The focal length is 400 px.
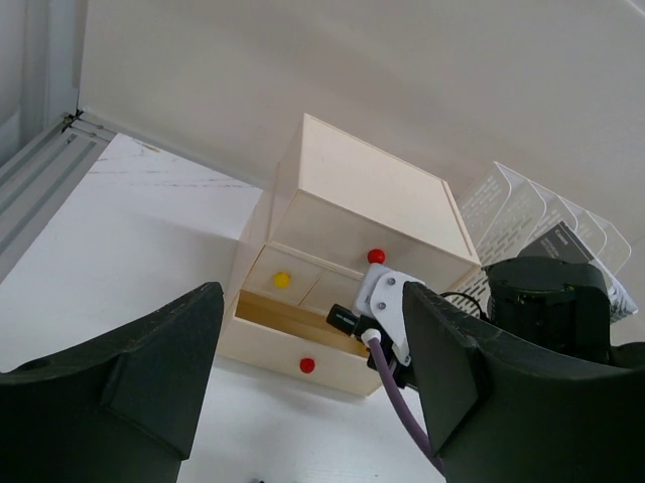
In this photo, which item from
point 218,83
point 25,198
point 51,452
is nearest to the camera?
point 51,452

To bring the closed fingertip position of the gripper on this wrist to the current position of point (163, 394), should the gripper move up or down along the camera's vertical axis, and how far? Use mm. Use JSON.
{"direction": "down", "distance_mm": 21}

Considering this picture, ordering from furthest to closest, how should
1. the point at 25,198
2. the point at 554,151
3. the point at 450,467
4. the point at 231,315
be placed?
the point at 554,151 → the point at 25,198 → the point at 231,315 → the point at 450,467

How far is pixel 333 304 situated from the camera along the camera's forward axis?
484mm

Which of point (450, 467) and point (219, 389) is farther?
point (219, 389)

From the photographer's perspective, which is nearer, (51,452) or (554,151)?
(51,452)

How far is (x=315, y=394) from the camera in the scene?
50.9cm

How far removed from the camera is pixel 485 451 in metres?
0.075

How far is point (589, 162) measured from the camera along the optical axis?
0.758 metres

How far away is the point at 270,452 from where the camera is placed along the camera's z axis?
0.432m

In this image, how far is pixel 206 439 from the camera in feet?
1.342

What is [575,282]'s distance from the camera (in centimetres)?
24.8

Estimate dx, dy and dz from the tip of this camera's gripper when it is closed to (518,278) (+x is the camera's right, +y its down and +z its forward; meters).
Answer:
(0.136, 0.005, 0.114)

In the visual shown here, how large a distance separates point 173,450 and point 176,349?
0.026 metres

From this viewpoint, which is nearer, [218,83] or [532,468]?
[532,468]

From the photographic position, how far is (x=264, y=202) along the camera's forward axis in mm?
510

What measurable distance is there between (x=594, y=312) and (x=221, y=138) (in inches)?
25.10

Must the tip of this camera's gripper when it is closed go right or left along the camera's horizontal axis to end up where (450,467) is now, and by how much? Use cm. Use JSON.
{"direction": "right", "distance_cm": 3.6}

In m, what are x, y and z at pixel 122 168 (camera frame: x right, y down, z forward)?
(-0.320, -0.124, 0.617)

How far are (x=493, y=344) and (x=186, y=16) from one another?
2.196 ft

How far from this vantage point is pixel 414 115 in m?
0.691

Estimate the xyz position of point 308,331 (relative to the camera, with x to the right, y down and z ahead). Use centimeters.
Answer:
(-2.2, 11.3, 52.7)

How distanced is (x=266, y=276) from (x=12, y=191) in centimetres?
36.3

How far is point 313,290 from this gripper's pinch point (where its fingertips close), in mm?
319

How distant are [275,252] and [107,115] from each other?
48.5 cm

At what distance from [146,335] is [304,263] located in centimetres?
34.4

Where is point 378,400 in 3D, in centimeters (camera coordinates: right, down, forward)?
(7.4, 21.6, 55.1)
